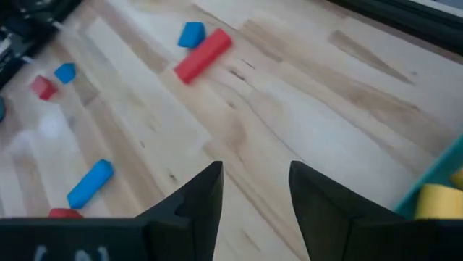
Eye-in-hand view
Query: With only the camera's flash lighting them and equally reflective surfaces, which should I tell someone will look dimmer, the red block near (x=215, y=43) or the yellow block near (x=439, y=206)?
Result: the red block
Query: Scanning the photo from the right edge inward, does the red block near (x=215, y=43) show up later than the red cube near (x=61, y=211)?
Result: no
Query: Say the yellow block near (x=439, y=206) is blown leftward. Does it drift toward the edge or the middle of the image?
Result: the middle
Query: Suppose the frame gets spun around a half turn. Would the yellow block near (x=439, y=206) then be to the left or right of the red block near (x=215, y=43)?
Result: left
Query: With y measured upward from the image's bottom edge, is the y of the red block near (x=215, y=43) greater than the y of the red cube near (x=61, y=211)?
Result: yes
